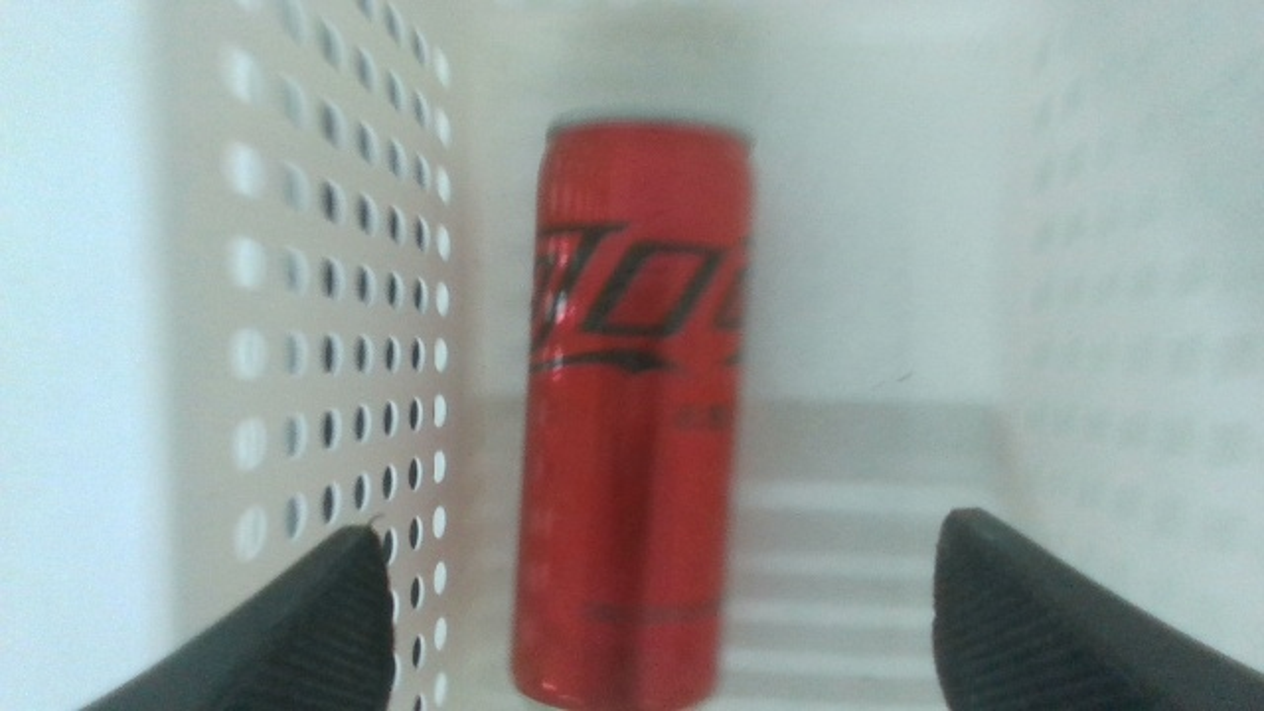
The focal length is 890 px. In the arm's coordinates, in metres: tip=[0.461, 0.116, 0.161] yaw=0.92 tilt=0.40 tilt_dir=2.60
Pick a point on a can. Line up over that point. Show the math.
Can: pixel (636, 397)
Spot straight below the gripper: (677, 481)
Gap right in the image ≈ -0.009 m
Gap up in the image ≈ 0.021 m
Image right, in the arm's axes = (cos(yaw), sin(yaw)) = (cos(0.92), sin(0.92)) = (0.606, 0.796)
Image up, in the arm's axes = (-sin(yaw), cos(yaw)) = (-0.796, 0.606)
Move = gap right × image right + gap up × image up = -0.009 × (0.606, 0.796) + 0.021 × (-0.796, 0.606) = (-0.022, 0.006) m
Goal = tip + move = (0.461, 0.116) + (-0.022, 0.006) = (0.439, 0.122) m
Length of the move = √((-0.022)² + 0.006²) = 0.023 m
Already lined up (within 0.02 m)? 0.023 ≥ 0.02, so no
